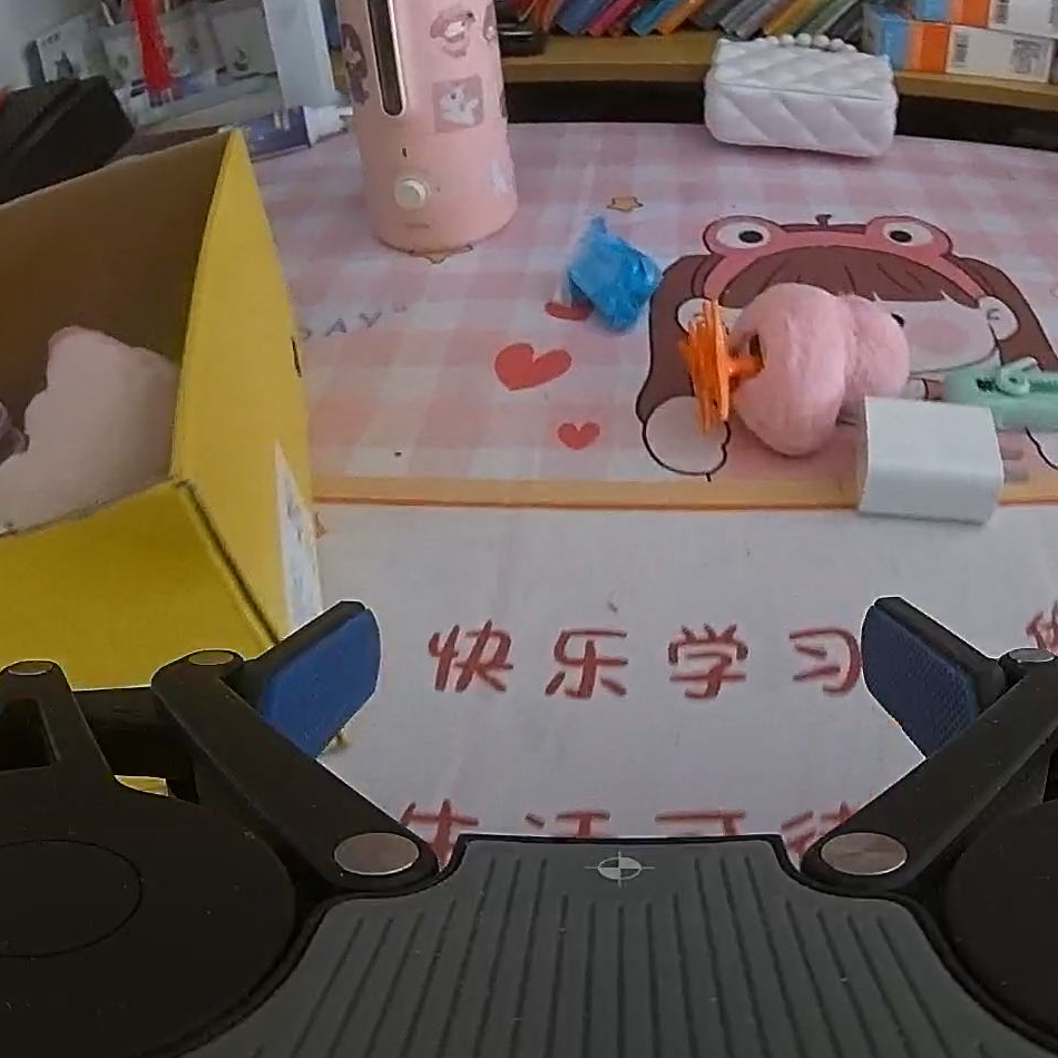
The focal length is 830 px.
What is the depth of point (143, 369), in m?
0.256
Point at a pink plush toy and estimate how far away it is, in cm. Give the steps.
Pixel: (828, 352)
Endpoints: (763, 290), (844, 408)
Apparent size = sqrt((844 - 763)**2 + (408 - 290)**2) = 143 px
Actual size ~ 5.4 cm
Distance = focal length * actual size / apparent size = 830 * 5.4 / 143 = 31.3 cm
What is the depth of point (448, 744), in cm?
23.0
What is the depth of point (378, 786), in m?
0.218
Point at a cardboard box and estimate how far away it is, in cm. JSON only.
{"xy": [913, 46], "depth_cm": 54.9}
